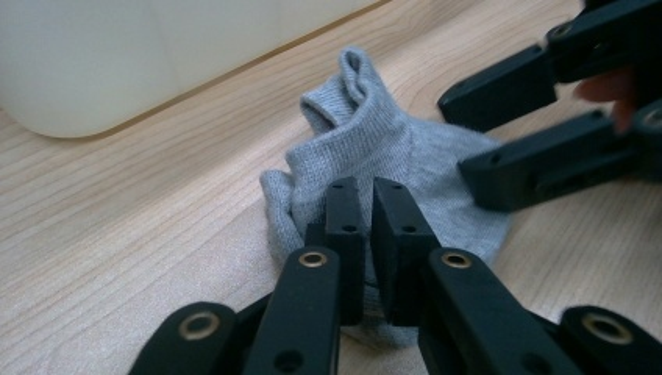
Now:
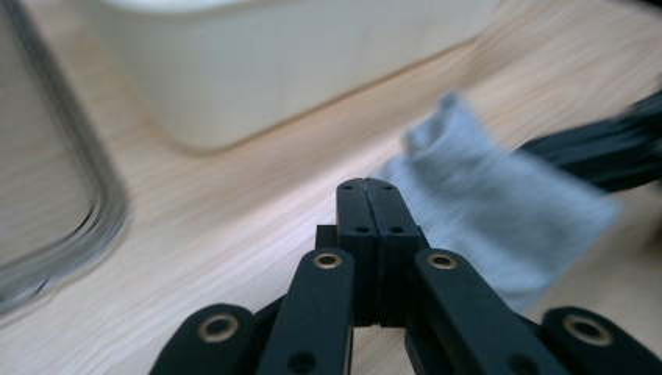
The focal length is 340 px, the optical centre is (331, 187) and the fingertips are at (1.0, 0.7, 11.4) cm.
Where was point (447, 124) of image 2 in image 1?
[360, 89]
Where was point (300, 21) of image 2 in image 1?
out of view
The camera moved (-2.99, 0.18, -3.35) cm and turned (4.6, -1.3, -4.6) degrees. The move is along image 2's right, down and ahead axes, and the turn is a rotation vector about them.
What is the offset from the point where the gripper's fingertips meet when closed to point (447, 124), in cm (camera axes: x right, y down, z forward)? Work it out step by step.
Same point in image 1: (360, 89)
Lens distortion: small
With the camera's turn undone = (360, 89) rotated by (-4.6, 1.3, 4.6) degrees = (374, 121)
Disparity in x = 374 - 447 = -73 px
Pixels from centre = 374 - 331 = 43 px
Depth = (focal length * move right - pixels from centre * move ahead) / disparity = (340 * (-2.99) - 43 * (-3.35)) / (-73) = (-1016.6 - (-144.05)) / (-73) = -872.55 / (-73) = 12.0 cm
Right of the camera = (x - centre x) * depth / focal length = (447 - 331) * 12.0 / 340 = 4.1 cm
Down from the camera = (y - centre y) * depth / focal length = (124 - 187) * 12.0 / 340 = -2.2 cm
From the fingertips = (right, down, depth) - fingertips = (4.1, -2.2, 12.0) - (1.0, 0.7, 11.4) = (3.1, -2.9, 0.6) cm
Between the fingers? no
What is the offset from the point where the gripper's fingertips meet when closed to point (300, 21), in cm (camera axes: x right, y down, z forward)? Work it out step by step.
Same point in image 1: out of view, so can't triangulate
Depth ~ 15.1 cm
Right of the camera = (x - centre x) * depth / focal length = (300 - 331) * 15.1 / 340 = -1.4 cm
Down from the camera = (y - centre y) * depth / focal length = (21 - 187) * 15.1 / 340 = -7.4 cm
From the fingertips = (right, down, depth) - fingertips = (-1.4, -7.4, 15.1) - (1.0, 0.7, 11.4) = (-2.4, -8.1, 3.7) cm
Between the fingers? no
